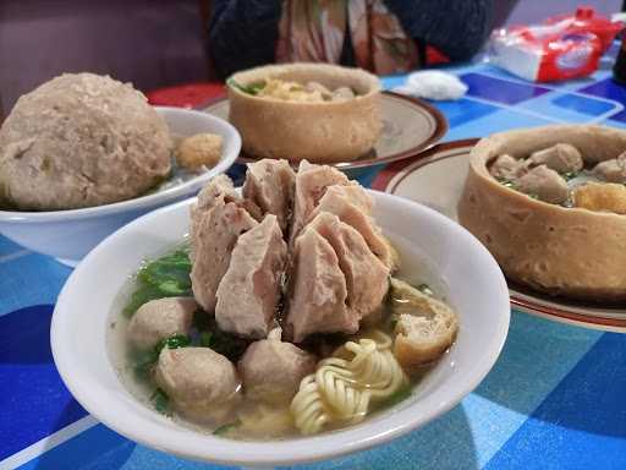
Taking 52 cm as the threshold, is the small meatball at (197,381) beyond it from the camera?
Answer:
Nope
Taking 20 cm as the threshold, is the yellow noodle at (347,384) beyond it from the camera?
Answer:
Yep
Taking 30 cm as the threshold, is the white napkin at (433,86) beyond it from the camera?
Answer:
Yep
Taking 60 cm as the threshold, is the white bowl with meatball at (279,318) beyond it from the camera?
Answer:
Nope
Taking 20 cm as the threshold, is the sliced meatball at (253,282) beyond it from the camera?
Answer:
Yep
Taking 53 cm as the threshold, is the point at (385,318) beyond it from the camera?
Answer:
Nope
